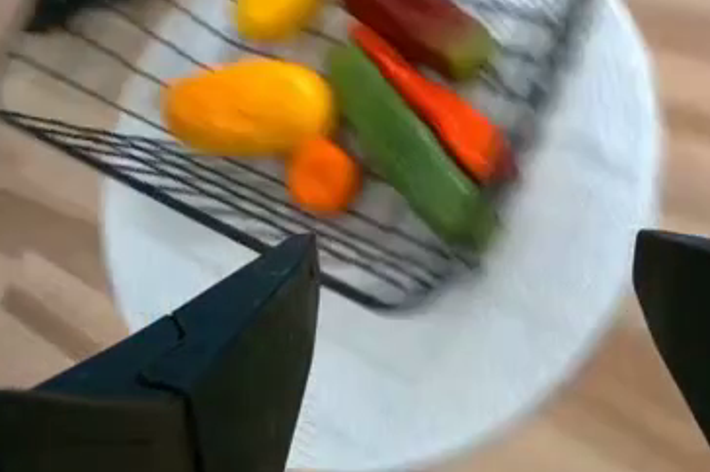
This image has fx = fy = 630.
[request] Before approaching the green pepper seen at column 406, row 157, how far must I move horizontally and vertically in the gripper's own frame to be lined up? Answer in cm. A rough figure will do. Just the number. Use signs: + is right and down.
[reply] (-2, 7)
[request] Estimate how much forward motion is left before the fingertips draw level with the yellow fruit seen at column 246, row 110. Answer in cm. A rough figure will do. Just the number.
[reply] 25
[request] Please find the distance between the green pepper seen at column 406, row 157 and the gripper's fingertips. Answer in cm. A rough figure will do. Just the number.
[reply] 23
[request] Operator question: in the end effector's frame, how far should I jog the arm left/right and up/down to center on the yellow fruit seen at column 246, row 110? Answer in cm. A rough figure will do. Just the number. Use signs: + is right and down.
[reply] (-11, 5)
